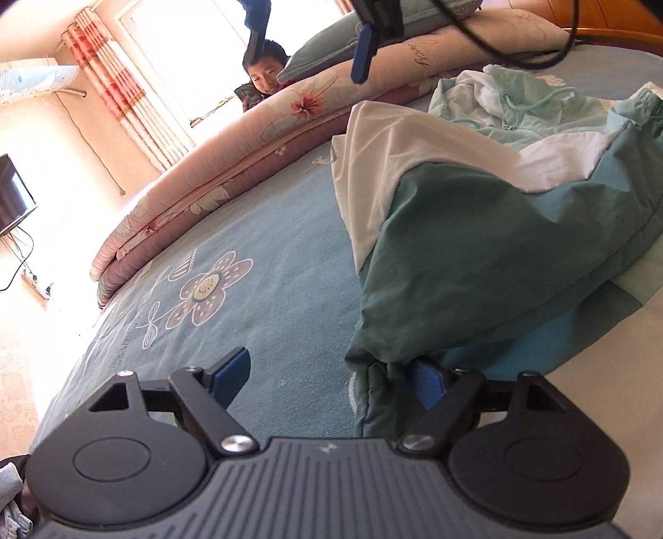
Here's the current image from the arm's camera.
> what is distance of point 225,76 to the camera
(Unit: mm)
1950 millimeters
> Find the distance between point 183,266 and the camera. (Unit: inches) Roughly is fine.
23 inches
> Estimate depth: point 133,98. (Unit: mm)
1717 millimeters
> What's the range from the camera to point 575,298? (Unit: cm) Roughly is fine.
12 centimeters
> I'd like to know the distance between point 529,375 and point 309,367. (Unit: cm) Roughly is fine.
16 centimeters
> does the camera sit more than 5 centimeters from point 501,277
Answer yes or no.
Yes
